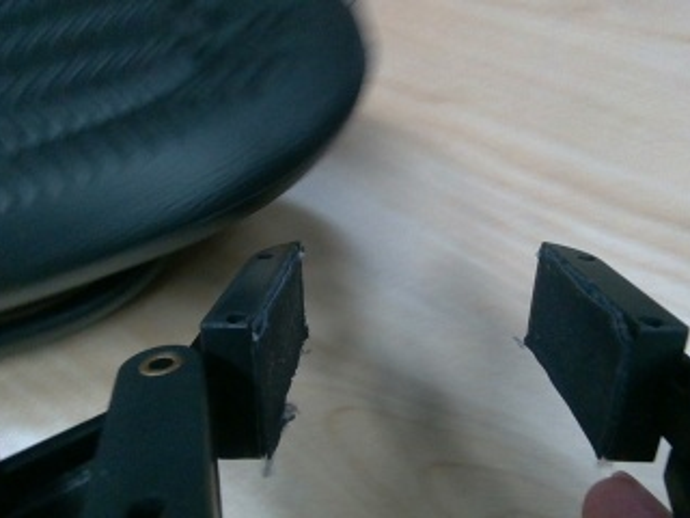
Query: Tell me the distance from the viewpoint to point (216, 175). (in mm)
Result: The camera is 101 mm from point (216, 175).
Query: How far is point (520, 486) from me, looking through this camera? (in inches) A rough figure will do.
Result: Depth: 5 in.
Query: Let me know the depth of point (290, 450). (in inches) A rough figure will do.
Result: About 5 in.
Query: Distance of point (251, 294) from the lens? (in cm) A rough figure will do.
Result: About 8 cm from the camera.
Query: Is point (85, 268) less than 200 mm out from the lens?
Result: Yes.
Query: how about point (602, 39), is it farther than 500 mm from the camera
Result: No.
